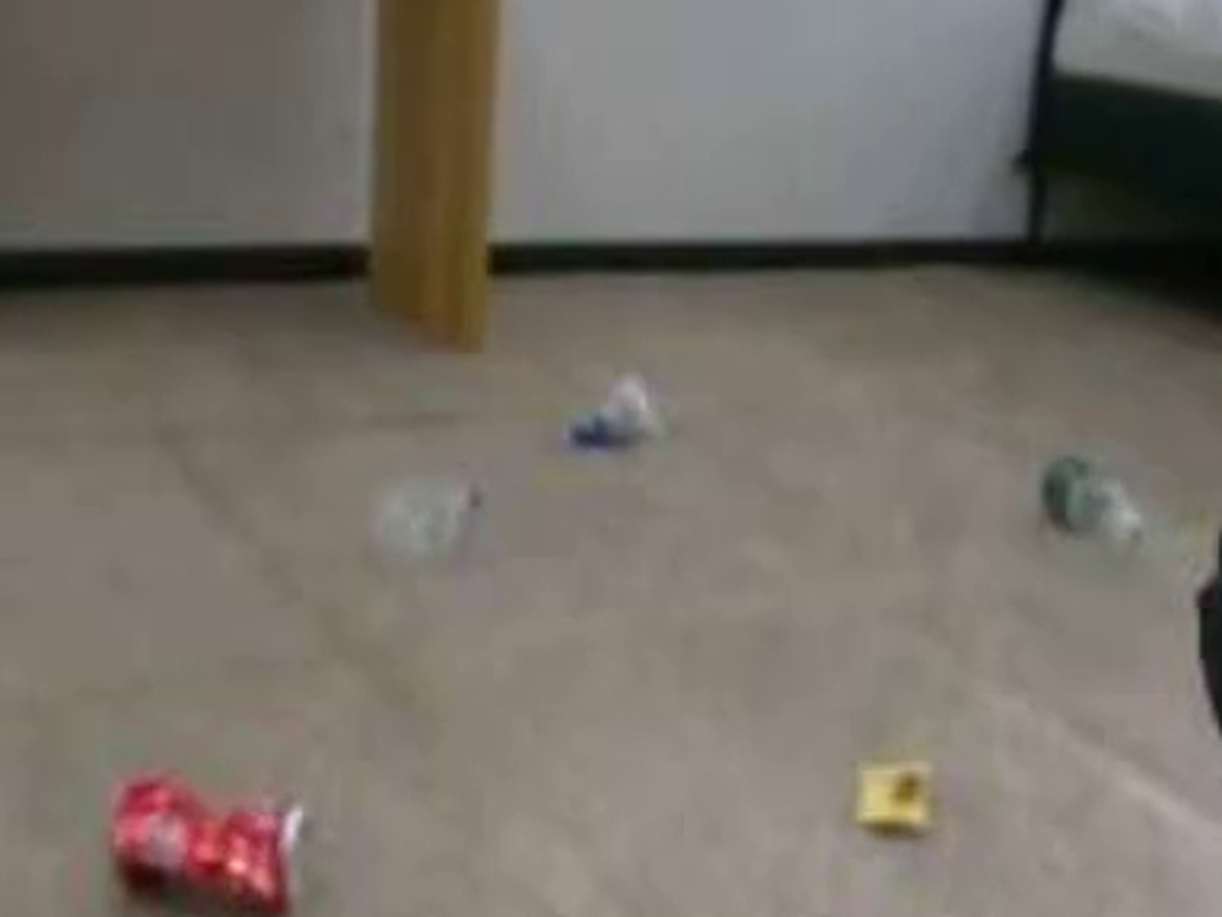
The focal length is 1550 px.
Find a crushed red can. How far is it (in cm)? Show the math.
Location: (195, 851)
Edges: (114, 827), (292, 862)
Span in pixels = √((292 - 114)² + (862 - 827)²) = 181 px
True span ≈ 12.2 cm
Depth = focal length × true span / span in pixels = 1550 × 12.2 / 181 = 104.5 cm
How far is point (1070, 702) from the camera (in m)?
1.462
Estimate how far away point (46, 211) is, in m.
2.527
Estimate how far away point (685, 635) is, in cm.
153.8
